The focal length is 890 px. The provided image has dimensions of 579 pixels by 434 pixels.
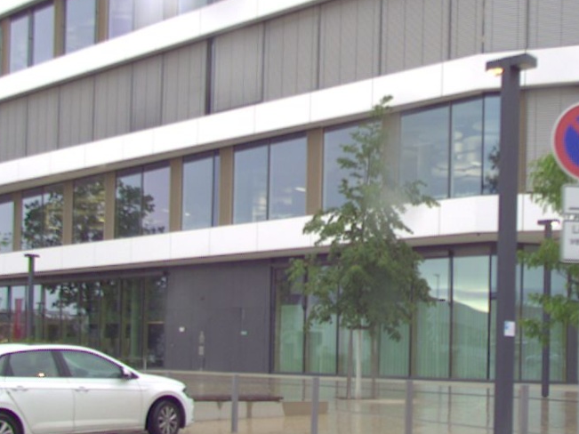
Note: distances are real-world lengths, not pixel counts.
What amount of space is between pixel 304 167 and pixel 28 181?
16.8m

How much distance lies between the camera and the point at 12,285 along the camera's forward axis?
156 feet

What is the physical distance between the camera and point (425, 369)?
134ft

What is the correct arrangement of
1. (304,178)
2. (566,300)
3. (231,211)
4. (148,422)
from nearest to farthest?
(148,422), (566,300), (304,178), (231,211)

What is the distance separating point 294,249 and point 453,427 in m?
17.0

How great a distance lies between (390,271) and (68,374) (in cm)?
994

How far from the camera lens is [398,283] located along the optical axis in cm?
2129

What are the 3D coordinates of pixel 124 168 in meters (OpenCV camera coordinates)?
(-7.08, -1.96, 39.19)

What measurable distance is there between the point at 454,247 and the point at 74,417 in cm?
1947

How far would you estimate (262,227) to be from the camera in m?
32.9

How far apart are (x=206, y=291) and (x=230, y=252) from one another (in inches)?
151

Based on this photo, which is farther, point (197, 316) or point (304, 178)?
point (197, 316)

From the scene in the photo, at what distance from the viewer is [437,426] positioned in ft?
49.6

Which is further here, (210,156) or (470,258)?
(210,156)

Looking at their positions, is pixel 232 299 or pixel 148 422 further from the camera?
pixel 232 299

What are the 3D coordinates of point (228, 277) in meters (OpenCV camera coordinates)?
(-2.51, 2.44, 36.46)

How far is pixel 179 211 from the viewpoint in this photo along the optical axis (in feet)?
122

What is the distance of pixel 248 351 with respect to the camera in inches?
1382

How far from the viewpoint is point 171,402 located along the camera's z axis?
12.9 m

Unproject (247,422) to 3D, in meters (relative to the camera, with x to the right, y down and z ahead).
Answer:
(-0.76, 3.69, 16.08)

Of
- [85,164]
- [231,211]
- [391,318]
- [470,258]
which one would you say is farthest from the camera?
[85,164]

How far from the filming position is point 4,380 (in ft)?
36.7

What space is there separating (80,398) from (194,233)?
24470 mm
